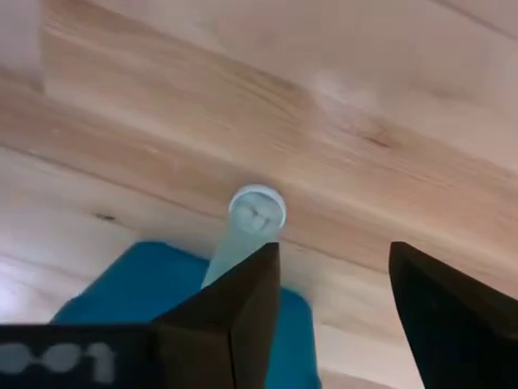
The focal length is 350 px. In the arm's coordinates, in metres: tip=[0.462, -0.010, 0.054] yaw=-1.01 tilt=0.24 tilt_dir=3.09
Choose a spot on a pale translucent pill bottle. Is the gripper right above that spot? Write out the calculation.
Pale translucent pill bottle: pixel (247, 220)
Going straight down, the gripper lands at: (347, 176)
Error right in the image ≈ -0.045 m
Error up in the image ≈ -0.023 m
Image right, in the arm's axes = (cos(yaw), sin(yaw)) = (cos(-1.01), sin(-1.01)) = (0.532, -0.847)
Image up, in the arm's axes = (-sin(yaw), cos(yaw)) = (0.847, 0.532)
Move = error right × image right + error up × image up = -0.045 × (0.532, -0.847) + (-0.023) × (0.847, 0.532) = (-0.043, 0.026) m
Target = tip + move = (0.462, -0.010) + (-0.043, 0.026) = (0.419, 0.016) m
Distance to move = √((-0.043)² + 0.026²) = 0.050 m
Lined up (within 0.02 m)? 0.050 ≥ 0.02, so no
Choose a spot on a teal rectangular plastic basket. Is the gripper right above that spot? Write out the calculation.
Teal rectangular plastic basket: pixel (136, 286)
Going straight down, the gripper lands at: (347, 176)
Error right in the image ≈ -0.090 m
Error up in the image ≈ -0.042 m
Image right, in the arm's axes = (cos(yaw), sin(yaw)) = (cos(-1.01), sin(-1.01)) = (0.532, -0.847)
Image up, in the arm's axes = (-sin(yaw), cos(yaw)) = (0.847, 0.532)
Move = error right × image right + error up × image up = -0.090 × (0.532, -0.847) + (-0.042) × (0.847, 0.532) = (-0.083, 0.054) m
Target = tip + move = (0.462, -0.010) + (-0.083, 0.054) = (0.379, 0.044) m
Distance to move = √((-0.083)² + 0.054²) = 0.099 m
Lined up (within 0.02 m)? 0.099 ≥ 0.02, so no
